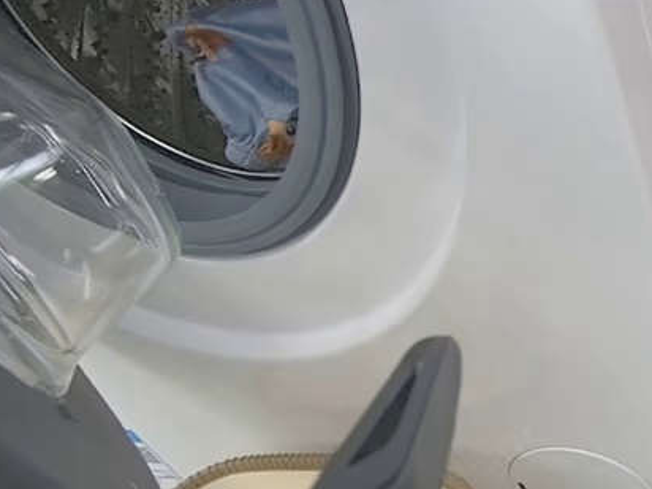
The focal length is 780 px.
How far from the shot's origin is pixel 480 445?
1.577 ft

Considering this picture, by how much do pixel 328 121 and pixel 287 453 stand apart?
29.2 cm

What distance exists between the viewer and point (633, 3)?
298mm

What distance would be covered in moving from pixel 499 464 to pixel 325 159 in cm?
22.1

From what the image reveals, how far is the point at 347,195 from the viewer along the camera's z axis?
44.2cm

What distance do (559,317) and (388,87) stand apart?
14.0 cm

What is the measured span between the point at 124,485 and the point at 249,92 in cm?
32.3

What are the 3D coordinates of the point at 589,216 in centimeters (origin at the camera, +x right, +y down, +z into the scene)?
(11.3, -1.3, 32.9)

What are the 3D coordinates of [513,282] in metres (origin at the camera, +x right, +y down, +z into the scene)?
(0.091, 0.019, 0.379)

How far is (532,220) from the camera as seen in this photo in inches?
13.70

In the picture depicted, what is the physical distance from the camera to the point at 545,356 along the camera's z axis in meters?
0.40

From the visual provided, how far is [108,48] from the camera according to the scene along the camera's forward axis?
59.5 cm

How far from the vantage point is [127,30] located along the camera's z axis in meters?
0.59

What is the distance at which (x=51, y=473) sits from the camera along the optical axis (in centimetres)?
26.5

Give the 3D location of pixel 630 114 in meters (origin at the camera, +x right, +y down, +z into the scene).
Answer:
(0.119, -0.053, 0.292)

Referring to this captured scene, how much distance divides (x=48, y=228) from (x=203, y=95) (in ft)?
0.90

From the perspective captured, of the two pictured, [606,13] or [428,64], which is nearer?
[606,13]

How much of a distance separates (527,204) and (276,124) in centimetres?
24.9

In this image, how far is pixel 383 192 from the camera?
42.3 centimetres
